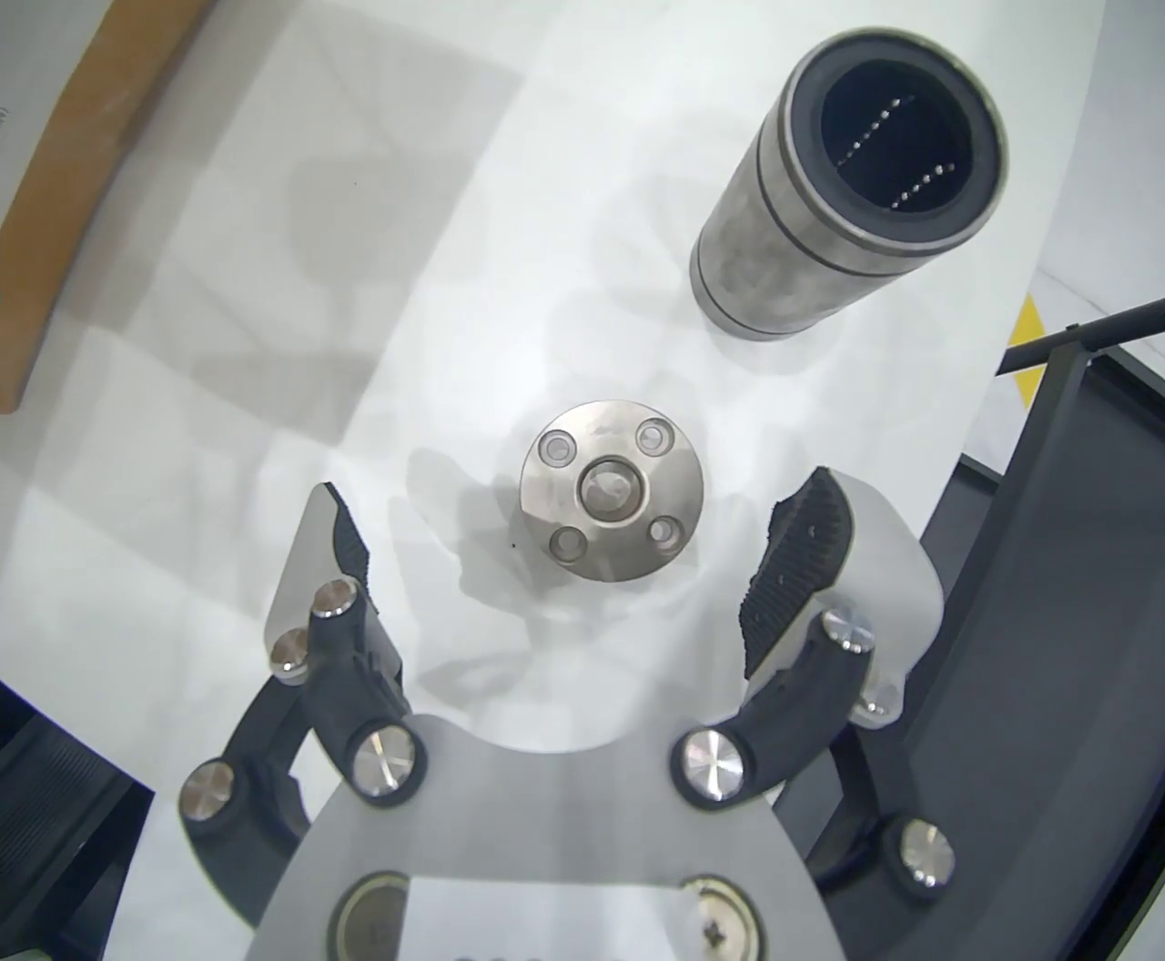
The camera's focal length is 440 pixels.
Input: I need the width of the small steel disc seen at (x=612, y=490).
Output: The small steel disc seen at (x=612, y=490): about 5.5 cm.
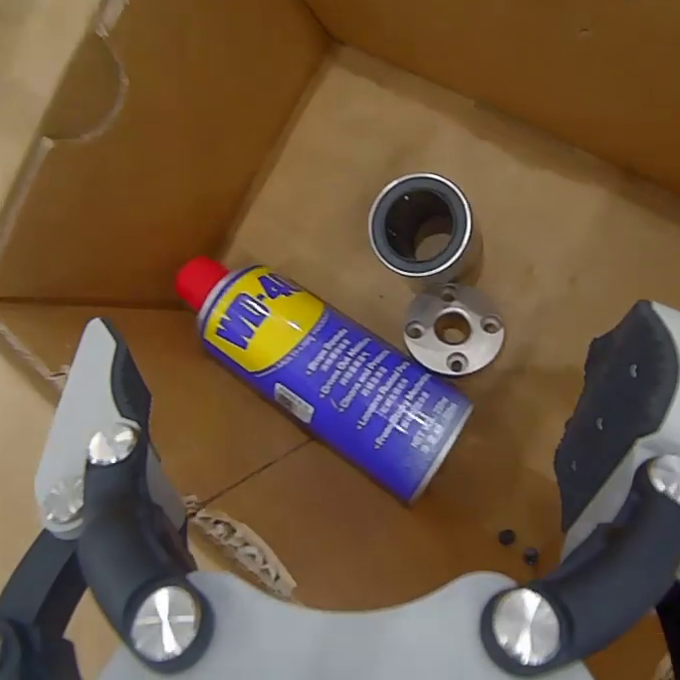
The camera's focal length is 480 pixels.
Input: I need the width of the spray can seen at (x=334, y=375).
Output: The spray can seen at (x=334, y=375): about 6.0 cm.
